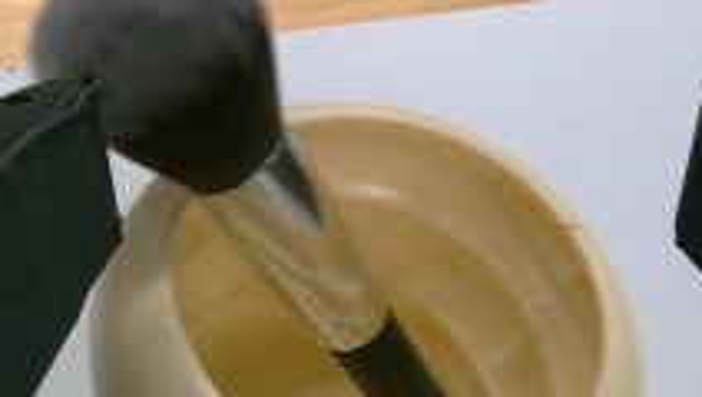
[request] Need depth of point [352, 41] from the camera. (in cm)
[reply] 33
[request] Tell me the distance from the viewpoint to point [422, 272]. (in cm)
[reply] 18
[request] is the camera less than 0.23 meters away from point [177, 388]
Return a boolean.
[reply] true
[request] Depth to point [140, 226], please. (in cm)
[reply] 12
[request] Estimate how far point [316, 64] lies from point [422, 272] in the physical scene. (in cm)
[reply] 16
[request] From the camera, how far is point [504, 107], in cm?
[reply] 32
